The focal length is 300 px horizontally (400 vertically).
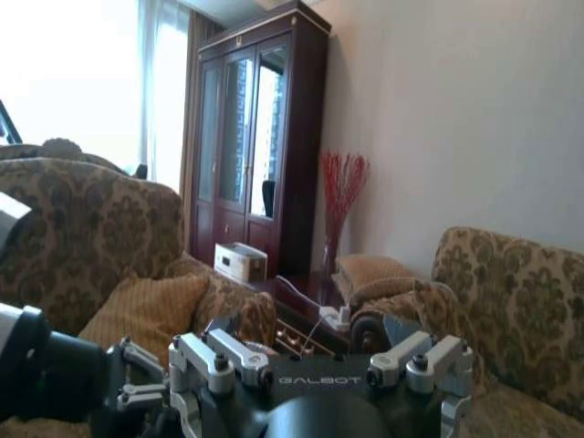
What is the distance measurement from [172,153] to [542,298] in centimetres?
340.5

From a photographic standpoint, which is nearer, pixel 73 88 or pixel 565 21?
pixel 565 21

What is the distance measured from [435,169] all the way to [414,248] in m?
0.426

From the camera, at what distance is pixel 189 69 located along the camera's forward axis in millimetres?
3344

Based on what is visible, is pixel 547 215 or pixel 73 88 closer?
pixel 547 215

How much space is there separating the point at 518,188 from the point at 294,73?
1.622m

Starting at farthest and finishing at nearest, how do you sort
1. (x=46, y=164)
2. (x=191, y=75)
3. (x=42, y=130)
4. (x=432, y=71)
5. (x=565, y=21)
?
(x=191, y=75)
(x=42, y=130)
(x=432, y=71)
(x=565, y=21)
(x=46, y=164)

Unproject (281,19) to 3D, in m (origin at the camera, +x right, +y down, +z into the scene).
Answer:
(-0.098, -1.228, 2.372)

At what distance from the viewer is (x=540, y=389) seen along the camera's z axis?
1279 mm

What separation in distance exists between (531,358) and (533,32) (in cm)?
131.0

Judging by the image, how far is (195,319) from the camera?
1164mm

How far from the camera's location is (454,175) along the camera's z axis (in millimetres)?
1897

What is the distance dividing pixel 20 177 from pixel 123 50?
8.391ft

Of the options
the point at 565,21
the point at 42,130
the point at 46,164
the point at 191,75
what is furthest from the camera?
the point at 191,75

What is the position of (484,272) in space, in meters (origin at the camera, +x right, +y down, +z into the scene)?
(0.977, 0.188, 1.498)

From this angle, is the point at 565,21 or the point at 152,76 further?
the point at 152,76

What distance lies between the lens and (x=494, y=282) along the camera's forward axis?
4.805 feet

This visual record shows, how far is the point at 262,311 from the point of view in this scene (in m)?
1.164

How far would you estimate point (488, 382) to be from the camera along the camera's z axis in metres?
1.305

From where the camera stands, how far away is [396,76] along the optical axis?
2.179 metres

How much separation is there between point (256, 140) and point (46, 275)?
1.781m

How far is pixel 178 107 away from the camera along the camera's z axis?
3.422 m

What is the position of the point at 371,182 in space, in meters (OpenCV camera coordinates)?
(0.609, -0.242, 2.308)
